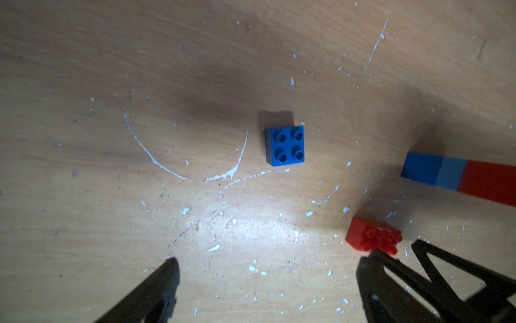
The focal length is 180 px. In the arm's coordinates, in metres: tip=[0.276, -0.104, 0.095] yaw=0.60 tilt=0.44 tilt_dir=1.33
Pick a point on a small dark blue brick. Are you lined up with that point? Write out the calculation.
Small dark blue brick: pixel (285, 147)
Going straight down, the gripper lands at: (233, 202)
Offset right in the image ≈ 0.043 m
Offset up in the image ≈ 0.051 m
Image right, in the arm's axes = (cos(yaw), sin(yaw)) = (cos(0.60), sin(0.60)) = (0.825, 0.565)
Image up, in the arm's axes = (-sin(yaw), cos(yaw)) = (-0.565, 0.825)
Move = offset right × image right + offset up × image up = 0.043 × (0.825, 0.565) + 0.051 × (-0.565, 0.825) = (0.007, 0.066) m
New position = tip + move = (0.276, -0.104) + (0.007, 0.066) = (0.283, -0.038) m
Length of the move = √(0.007² + 0.066²) = 0.066 m
Lined up (within 0.02 m)? 0.066 ≥ 0.02, so no
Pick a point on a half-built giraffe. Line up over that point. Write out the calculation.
Half-built giraffe: pixel (457, 179)
Going straight down, the gripper lands at: (233, 202)
Offset right in the image ≈ 0.214 m
Offset up in the image ≈ 0.019 m
Image right, in the arm's axes = (cos(yaw), sin(yaw)) = (cos(0.60), sin(0.60)) = (0.825, 0.565)
Image up, in the arm's axes = (-sin(yaw), cos(yaw)) = (-0.565, 0.825)
Move = offset right × image right + offset up × image up = 0.214 × (0.825, 0.565) + 0.019 × (-0.565, 0.825) = (0.166, 0.137) m
New position = tip + move = (0.276, -0.104) + (0.166, 0.137) = (0.442, 0.033) m
Length of the move = √(0.166² + 0.137²) = 0.215 m
Lined up before the move (within 0.02 m)? 0.215 ≥ 0.02, so no
